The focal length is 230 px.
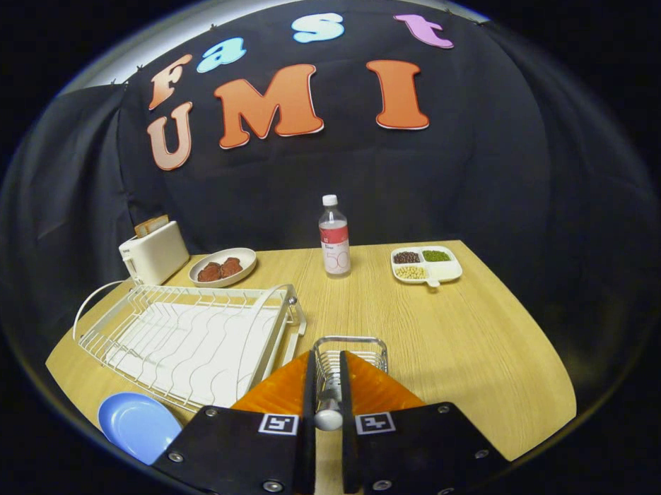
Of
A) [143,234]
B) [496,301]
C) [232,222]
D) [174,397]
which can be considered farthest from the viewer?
[232,222]

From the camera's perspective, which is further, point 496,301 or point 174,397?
point 496,301

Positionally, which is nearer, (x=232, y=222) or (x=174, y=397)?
(x=174, y=397)

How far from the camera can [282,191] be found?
0.691 metres

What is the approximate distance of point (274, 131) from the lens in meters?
0.601

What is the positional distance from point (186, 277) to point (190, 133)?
1.949ft

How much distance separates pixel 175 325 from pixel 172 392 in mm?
186

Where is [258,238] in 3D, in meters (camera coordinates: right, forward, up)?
(-0.253, 0.787, 0.039)

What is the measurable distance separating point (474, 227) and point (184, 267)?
94.9 cm

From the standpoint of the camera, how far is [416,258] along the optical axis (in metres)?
0.532

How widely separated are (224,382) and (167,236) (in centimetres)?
55.5

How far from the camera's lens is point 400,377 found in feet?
0.847

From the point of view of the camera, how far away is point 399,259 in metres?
0.537

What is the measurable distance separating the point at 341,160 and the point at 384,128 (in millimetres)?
168

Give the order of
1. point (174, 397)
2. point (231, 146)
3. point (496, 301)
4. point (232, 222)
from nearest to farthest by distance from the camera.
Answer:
point (174, 397), point (496, 301), point (231, 146), point (232, 222)

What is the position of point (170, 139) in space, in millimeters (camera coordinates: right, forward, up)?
(-627, 652, 506)

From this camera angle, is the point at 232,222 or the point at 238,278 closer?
the point at 238,278

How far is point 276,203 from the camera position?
71.3cm

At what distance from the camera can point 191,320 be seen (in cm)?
38.3

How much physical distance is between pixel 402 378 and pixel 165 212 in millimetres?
1082

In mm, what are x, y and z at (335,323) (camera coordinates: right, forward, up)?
(9, 379, -149)

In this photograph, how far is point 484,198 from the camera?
58.9cm

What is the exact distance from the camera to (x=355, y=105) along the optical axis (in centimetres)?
53.3
